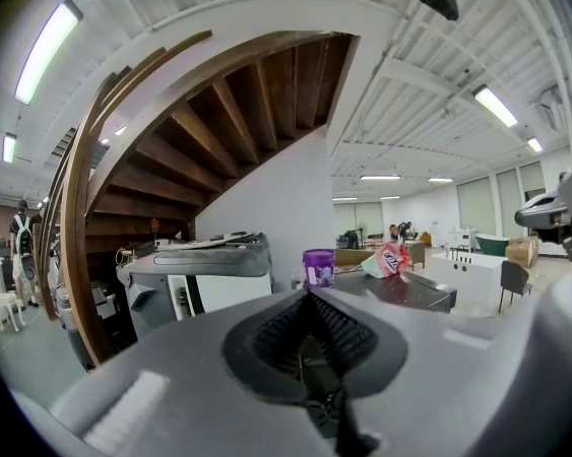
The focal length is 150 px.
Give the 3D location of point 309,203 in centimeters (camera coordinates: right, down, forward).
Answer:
(28.1, -30.1, 180.9)

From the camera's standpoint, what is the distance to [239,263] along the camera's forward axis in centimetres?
59.3

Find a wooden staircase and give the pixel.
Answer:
[107, 211]

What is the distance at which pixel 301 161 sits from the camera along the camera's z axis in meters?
1.768

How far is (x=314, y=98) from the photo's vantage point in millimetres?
1136

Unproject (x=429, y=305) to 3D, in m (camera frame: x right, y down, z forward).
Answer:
(0.482, 0.281, 0.371)

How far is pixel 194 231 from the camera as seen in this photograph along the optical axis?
1880mm

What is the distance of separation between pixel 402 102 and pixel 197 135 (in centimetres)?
223.0

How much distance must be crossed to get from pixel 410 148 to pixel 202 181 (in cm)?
357.7

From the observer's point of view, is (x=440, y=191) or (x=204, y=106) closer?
(x=204, y=106)

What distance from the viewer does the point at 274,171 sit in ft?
5.774

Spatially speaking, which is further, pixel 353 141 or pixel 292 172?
pixel 353 141

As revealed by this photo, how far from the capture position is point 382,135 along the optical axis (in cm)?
196.6

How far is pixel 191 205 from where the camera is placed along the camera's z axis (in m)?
1.658

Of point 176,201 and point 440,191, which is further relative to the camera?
point 440,191

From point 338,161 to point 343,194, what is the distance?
1782mm

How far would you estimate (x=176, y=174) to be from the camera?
3.419ft

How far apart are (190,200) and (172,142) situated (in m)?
0.722
